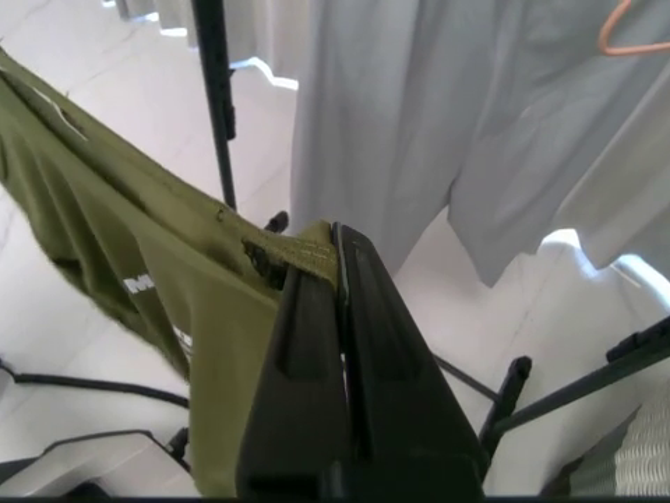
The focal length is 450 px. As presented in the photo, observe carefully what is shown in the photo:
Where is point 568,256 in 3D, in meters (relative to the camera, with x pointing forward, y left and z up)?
(1.360, -0.666, -0.013)

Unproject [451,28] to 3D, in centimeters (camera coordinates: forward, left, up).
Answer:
(43.8, -10.9, 21.1)

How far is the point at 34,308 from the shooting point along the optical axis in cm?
107.6

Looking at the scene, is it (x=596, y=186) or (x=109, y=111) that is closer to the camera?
(x=596, y=186)

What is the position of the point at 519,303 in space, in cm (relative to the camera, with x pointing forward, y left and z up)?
(124.2, -48.4, -13.7)

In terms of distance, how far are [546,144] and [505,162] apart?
0.05 meters

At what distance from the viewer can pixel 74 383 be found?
98.3cm

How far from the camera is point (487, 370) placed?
1.12 metres

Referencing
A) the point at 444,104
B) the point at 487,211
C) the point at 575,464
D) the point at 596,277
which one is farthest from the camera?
the point at 596,277

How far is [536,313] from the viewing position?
48.48 inches

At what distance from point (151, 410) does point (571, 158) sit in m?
0.94

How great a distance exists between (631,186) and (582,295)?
1.006 feet

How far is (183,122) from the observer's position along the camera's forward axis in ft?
4.91

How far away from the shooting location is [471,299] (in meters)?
1.23

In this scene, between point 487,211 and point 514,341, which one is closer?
point 487,211

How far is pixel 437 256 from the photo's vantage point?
4.281 ft

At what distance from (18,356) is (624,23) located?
1262 millimetres

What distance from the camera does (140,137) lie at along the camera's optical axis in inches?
56.45

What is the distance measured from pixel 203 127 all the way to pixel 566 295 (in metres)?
1.21

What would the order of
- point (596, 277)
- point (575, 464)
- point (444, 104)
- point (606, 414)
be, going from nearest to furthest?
1. point (444, 104)
2. point (575, 464)
3. point (606, 414)
4. point (596, 277)

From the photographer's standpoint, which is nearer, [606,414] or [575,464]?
[575,464]

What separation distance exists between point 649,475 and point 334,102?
648mm

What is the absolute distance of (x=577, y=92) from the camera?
0.55m
